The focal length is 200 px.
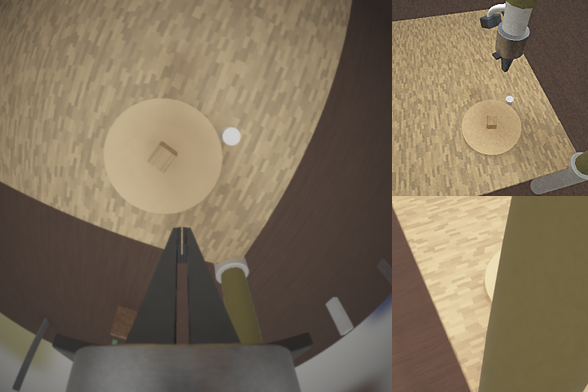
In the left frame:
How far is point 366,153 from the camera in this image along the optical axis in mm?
997

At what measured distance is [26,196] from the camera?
1050 millimetres

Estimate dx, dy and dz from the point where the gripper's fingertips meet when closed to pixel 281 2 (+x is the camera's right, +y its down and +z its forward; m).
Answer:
(0.193, -0.417, 0.121)

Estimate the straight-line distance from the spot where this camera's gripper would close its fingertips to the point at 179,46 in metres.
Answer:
0.340

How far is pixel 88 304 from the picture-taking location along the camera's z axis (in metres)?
1.573

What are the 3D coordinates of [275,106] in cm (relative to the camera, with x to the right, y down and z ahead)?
(15.7, -17.3, 33.4)

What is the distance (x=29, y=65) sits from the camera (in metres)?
0.257

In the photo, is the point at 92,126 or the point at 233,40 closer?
the point at 233,40

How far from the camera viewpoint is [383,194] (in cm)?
114.1

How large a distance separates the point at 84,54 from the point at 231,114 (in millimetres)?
320

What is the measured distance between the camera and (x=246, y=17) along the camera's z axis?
0.256m

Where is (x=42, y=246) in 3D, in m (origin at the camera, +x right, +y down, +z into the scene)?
(-1.281, 0.426, 1.244)

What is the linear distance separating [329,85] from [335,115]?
0.839 meters

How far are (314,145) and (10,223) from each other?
2391mm

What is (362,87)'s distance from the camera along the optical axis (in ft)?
2.652

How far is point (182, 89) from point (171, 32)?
118mm

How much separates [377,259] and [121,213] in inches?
102.25

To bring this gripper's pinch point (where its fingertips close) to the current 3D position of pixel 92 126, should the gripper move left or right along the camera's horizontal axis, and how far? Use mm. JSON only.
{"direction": "left", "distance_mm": 197}

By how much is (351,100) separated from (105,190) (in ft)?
4.546

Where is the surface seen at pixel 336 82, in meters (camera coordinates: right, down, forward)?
(0.846, -0.666, 0.812)

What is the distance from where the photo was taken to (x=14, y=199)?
1056 millimetres

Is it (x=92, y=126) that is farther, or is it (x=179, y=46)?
(x=92, y=126)

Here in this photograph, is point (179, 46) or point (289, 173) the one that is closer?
point (179, 46)

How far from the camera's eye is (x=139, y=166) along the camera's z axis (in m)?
0.374
